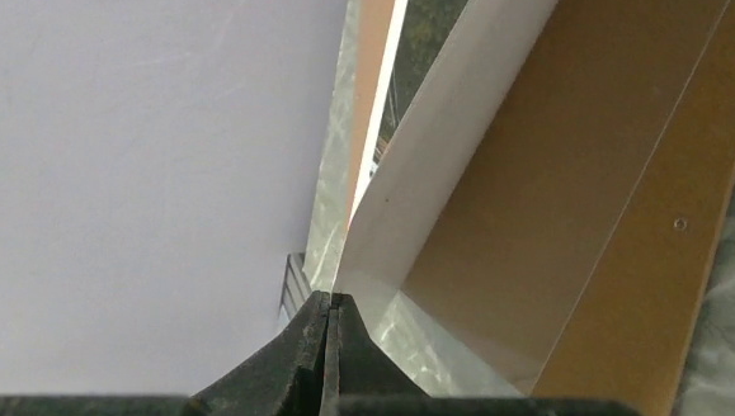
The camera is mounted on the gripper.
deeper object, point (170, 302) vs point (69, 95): Point (170, 302).
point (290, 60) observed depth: 50 cm.
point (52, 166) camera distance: 48 cm.
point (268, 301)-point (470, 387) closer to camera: Point (470, 387).
